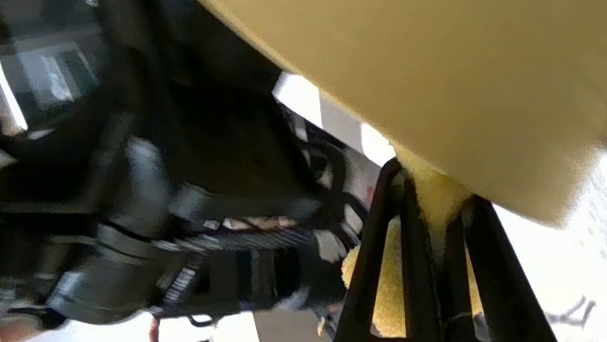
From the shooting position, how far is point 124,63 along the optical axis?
20.5cm

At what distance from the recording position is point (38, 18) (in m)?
1.190

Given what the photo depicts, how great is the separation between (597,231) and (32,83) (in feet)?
4.026

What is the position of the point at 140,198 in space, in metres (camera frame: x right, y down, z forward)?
(-0.062, 0.011, 0.223)

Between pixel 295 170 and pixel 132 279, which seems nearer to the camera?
pixel 295 170

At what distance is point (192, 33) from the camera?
206 mm

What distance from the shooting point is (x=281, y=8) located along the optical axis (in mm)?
104

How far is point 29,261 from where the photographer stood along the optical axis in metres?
0.230

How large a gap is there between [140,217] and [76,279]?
0.047 m

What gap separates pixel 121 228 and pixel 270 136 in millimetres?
76

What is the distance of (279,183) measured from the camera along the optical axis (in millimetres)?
199

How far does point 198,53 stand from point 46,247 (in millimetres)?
100

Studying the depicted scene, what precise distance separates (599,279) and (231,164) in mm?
231

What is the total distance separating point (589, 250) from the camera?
29.9 centimetres

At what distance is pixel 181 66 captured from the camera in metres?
0.206

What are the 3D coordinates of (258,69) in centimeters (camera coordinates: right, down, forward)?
(-1.5, -3.7, 20.5)

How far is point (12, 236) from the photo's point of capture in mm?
225

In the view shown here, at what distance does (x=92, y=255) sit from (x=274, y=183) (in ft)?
0.311

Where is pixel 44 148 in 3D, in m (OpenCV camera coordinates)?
(-0.093, -0.008, 0.216)

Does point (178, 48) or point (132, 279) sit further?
point (132, 279)
